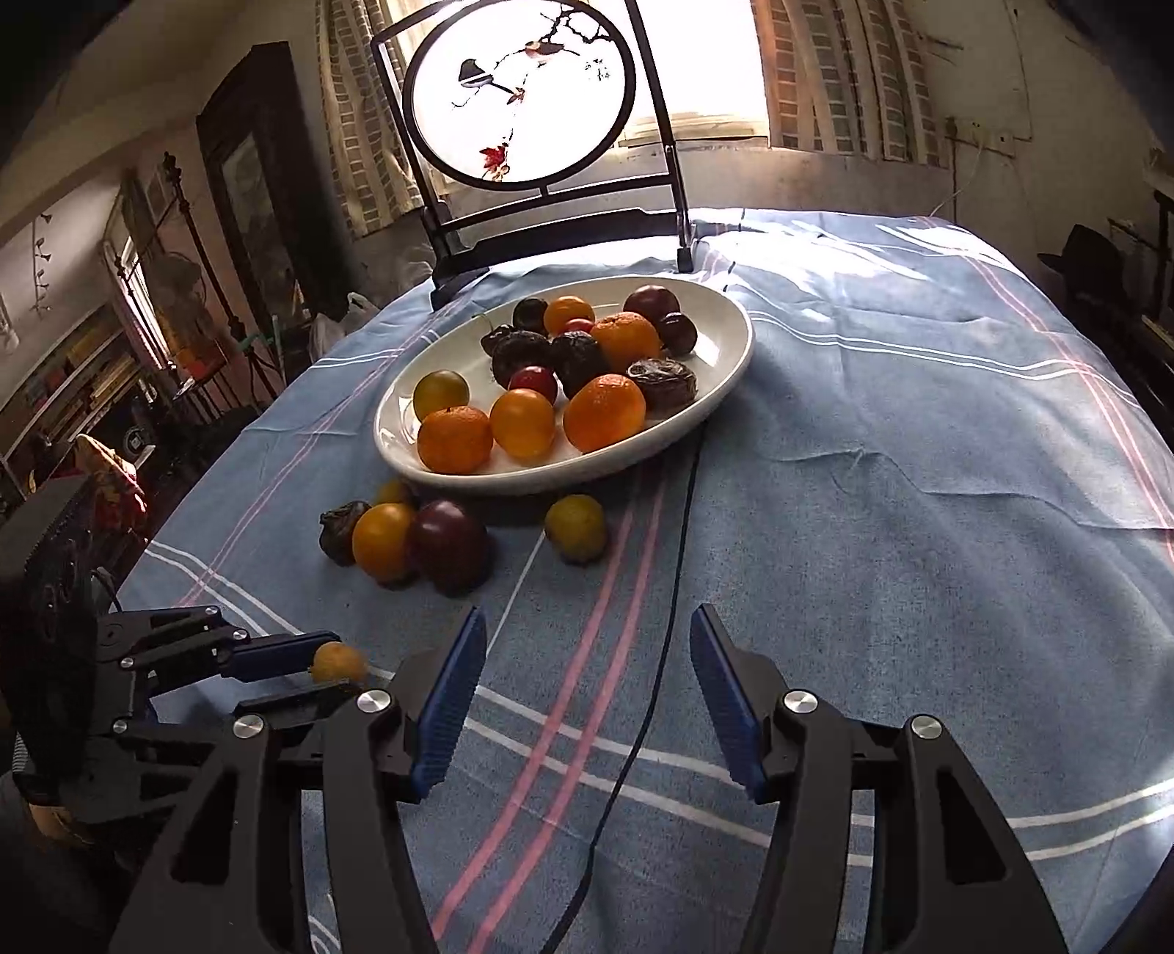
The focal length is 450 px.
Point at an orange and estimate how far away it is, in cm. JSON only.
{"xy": [605, 412], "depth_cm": 21.3}
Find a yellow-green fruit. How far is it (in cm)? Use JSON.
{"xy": [577, 525], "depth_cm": 18.8}
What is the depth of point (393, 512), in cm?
20.8
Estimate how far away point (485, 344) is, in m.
0.346
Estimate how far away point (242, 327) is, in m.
1.598
